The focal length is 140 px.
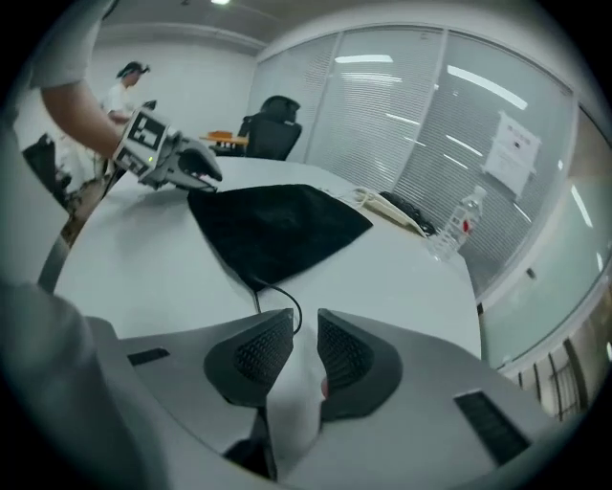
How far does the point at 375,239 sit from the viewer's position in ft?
1.012

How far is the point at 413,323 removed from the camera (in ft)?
0.502

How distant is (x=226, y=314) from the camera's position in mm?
112

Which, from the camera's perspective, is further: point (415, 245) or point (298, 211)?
point (415, 245)

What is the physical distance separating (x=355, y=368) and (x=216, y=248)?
0.598 feet

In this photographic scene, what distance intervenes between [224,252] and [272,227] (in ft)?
0.276

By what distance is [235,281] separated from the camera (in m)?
0.142

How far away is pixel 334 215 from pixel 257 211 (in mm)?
166

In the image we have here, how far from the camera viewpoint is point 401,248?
0.315 meters

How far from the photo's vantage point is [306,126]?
57.02 inches

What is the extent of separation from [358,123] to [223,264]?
152.8 centimetres

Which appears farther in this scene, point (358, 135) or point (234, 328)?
point (358, 135)

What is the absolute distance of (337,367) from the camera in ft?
0.247

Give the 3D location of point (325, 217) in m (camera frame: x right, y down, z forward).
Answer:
(0.040, -0.049, 0.301)

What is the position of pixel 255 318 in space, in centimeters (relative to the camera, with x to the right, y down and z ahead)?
(-3.3, 5.1, 8.6)

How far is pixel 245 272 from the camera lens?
0.148 m
